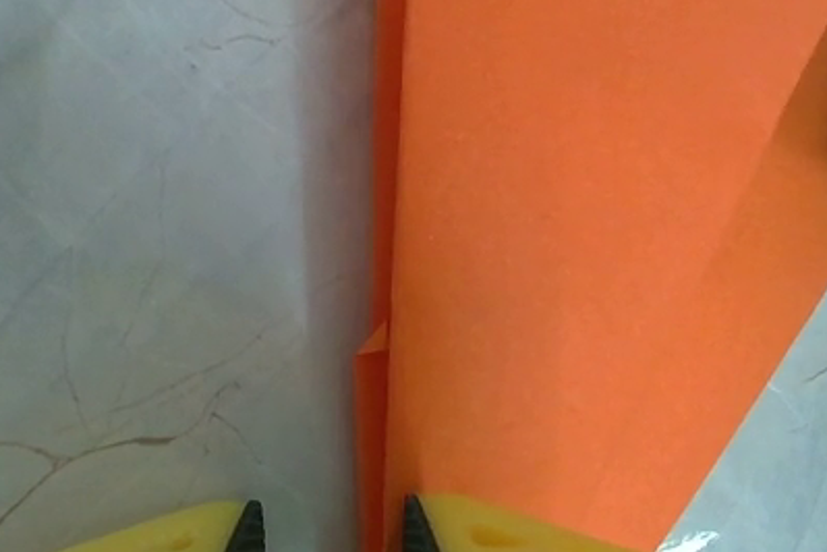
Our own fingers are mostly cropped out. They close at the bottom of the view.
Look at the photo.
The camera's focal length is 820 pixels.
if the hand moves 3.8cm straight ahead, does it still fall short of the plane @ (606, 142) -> Nope
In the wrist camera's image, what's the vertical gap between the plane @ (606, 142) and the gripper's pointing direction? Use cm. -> up: 4.1
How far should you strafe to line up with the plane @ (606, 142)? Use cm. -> right: 3.1
